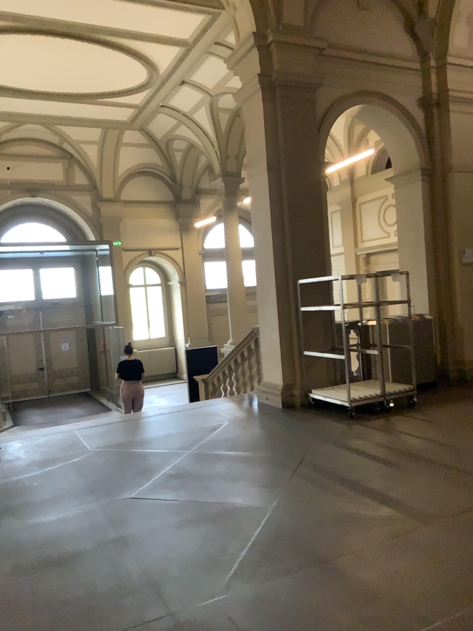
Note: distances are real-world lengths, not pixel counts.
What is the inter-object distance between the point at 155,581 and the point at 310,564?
84 cm

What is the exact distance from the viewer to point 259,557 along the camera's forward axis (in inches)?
118

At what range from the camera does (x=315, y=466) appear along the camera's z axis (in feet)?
14.5

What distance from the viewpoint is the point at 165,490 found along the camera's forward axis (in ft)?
13.6

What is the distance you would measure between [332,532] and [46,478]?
104 inches

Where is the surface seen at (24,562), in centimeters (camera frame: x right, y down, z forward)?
(-128, 149, 317)

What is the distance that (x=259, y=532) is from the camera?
3.30 meters

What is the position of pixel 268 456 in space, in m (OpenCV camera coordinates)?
(0.28, 1.29, 4.78)

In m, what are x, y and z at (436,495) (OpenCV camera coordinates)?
(1.39, 1.27, 3.69)

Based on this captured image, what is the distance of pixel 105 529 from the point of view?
352 cm

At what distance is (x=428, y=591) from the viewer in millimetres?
2566

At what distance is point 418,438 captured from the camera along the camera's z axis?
16.3 ft

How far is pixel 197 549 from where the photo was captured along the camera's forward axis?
315cm

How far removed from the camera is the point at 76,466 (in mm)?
4902
